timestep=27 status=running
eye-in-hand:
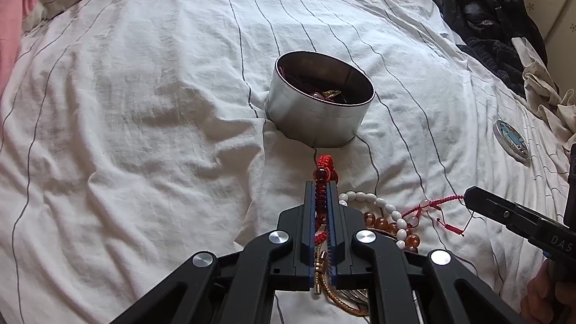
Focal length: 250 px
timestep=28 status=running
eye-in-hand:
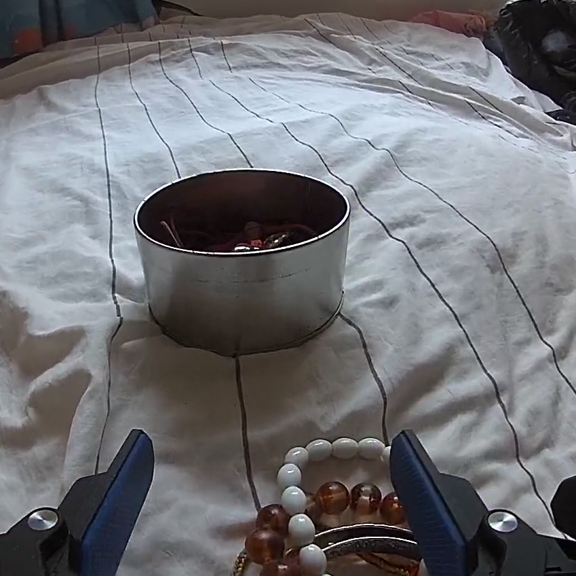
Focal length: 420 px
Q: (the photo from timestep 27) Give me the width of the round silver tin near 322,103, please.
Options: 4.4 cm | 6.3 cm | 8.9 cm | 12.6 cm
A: 8.9 cm
